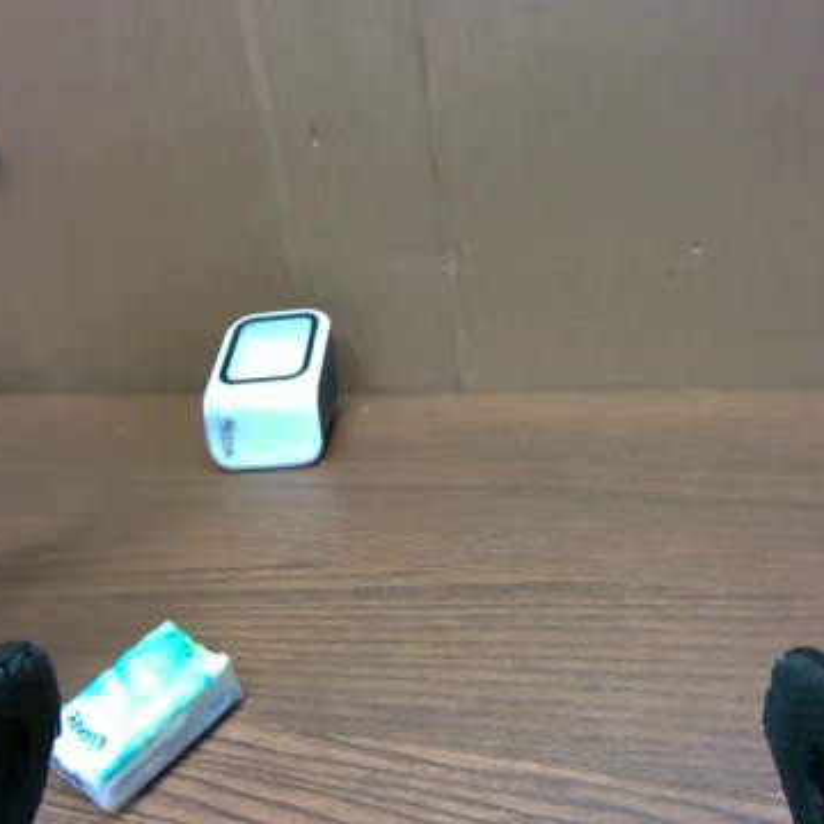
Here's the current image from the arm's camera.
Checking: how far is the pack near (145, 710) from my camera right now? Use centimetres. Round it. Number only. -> 32
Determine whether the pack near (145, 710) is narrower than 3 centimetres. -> no
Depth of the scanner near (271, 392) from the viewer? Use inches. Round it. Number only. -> 22
